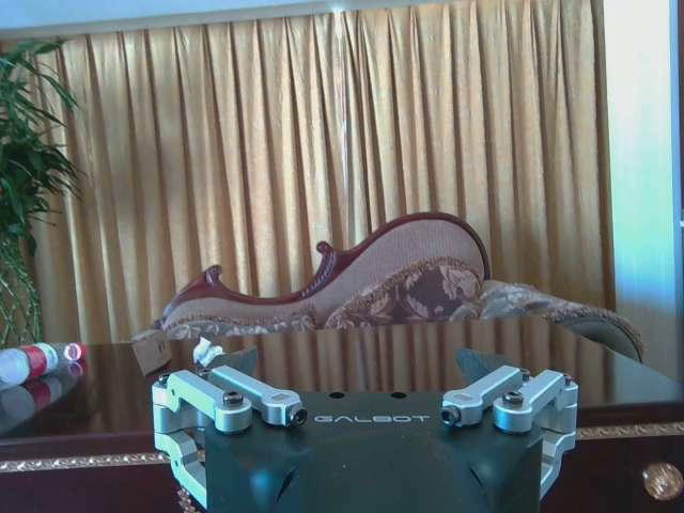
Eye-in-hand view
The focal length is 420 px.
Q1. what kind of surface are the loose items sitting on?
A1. they're on a shiny, dark wooden tabletop.

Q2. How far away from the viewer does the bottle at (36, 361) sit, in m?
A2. As far as I can tell, the bottle at (36, 361) is 0.71m from the camera.

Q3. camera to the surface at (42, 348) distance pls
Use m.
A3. The surface at (42, 348) sits 0.73m from the camera.

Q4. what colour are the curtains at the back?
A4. the curtains are a golden yellow.

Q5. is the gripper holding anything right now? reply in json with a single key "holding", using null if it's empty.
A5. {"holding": null}

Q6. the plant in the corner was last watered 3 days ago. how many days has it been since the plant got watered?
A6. it's been 3 days since the plant was watered.

